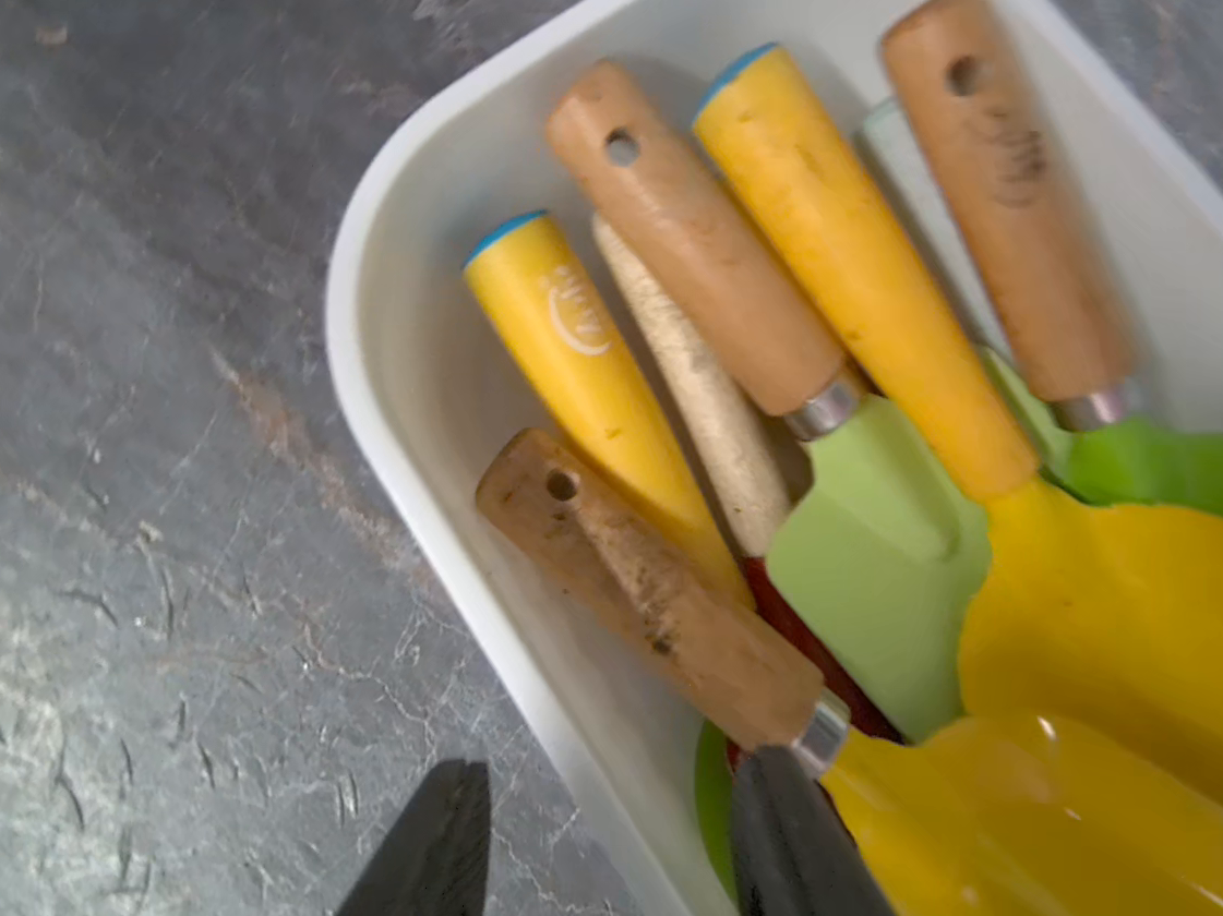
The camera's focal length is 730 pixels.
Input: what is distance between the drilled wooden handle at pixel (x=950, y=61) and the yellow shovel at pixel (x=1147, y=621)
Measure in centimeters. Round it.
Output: 11 centimeters
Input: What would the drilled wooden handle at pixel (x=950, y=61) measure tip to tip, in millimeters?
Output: 82 millimeters
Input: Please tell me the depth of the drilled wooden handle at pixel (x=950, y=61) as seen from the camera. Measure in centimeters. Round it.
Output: 15 centimeters
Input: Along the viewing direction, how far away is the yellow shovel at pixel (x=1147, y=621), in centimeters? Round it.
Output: 15 centimeters
